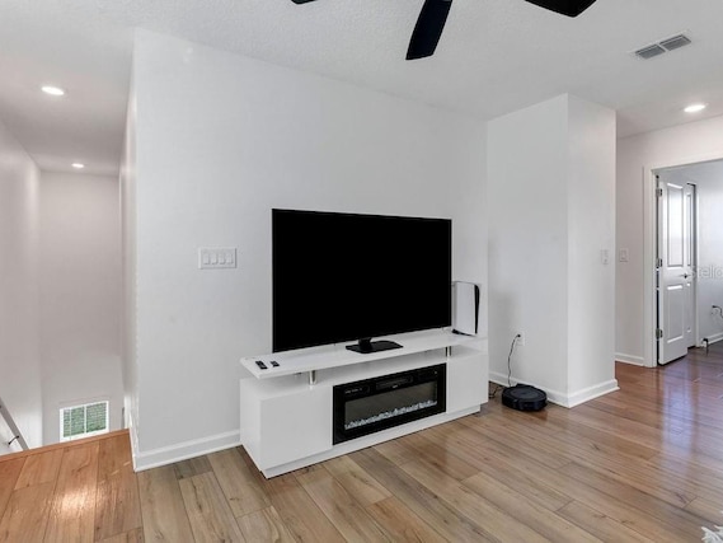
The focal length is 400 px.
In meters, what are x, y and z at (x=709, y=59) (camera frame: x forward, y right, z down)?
(2.63, 2.24, -1.37)

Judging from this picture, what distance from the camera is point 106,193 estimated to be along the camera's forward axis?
5.89 meters

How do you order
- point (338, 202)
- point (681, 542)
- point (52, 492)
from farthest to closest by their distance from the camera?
point (338, 202)
point (52, 492)
point (681, 542)

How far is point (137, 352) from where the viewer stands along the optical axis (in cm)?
221

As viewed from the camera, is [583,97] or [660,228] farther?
[660,228]

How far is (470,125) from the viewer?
3.61 metres

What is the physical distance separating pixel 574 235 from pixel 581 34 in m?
1.46

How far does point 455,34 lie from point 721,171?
204 inches

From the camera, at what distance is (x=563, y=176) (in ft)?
10.4

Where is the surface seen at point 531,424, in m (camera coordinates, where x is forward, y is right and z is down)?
(2.82, 1.18, 1.06)

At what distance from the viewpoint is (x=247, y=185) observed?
8.18 ft

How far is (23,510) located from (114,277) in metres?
4.72

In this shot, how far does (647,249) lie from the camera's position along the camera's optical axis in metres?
4.20

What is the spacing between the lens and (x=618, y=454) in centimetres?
236

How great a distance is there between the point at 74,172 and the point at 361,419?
5675 millimetres

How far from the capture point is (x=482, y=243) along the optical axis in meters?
3.68

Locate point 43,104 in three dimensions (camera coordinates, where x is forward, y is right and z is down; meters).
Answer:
(3.22, -2.57, -1.34)

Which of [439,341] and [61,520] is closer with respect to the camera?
[61,520]

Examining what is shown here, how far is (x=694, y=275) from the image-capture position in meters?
4.89

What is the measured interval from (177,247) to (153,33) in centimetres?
119

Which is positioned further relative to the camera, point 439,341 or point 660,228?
point 660,228

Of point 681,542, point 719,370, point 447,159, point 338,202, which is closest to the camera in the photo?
point 681,542

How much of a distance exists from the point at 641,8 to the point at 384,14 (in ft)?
4.31
